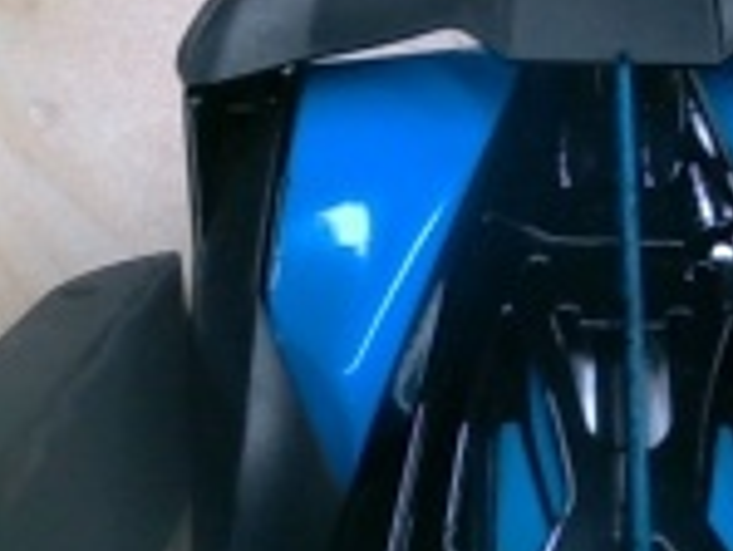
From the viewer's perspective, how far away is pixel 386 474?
0.07 meters

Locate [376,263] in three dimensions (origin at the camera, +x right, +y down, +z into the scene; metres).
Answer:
(0.001, -0.001, 0.075)

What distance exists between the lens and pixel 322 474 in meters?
0.07

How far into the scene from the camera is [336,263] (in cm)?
7.5

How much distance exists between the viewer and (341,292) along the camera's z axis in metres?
0.07

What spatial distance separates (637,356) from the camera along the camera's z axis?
0.234ft

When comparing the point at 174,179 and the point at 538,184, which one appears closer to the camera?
the point at 538,184

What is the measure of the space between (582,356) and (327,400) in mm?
18

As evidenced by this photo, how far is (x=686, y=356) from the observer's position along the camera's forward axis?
0.232 ft

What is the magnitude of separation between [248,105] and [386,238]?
0.01 meters

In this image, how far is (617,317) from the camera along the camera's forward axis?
2.84 inches

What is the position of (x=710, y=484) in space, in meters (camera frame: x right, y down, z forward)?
(0.023, 0.014, 0.069)

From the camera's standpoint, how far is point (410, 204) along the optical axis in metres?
0.07

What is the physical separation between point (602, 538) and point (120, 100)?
0.255 ft

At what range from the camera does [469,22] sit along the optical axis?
3.01 inches

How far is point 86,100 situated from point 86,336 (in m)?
0.05

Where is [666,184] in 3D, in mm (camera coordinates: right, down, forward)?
(21, -6, 73)

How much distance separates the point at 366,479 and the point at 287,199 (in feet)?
0.07
